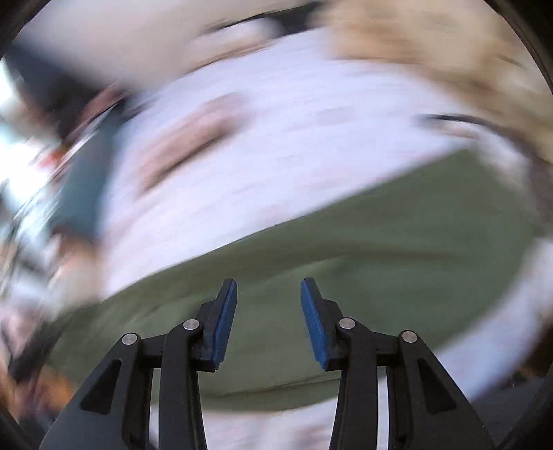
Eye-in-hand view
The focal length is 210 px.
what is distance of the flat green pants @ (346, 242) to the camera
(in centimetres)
28.2 cm
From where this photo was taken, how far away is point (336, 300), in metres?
0.257 m
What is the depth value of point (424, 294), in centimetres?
21.0 cm
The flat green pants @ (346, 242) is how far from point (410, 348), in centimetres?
23.0 cm
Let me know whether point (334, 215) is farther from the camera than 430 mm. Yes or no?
no
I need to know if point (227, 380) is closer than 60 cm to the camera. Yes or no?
yes
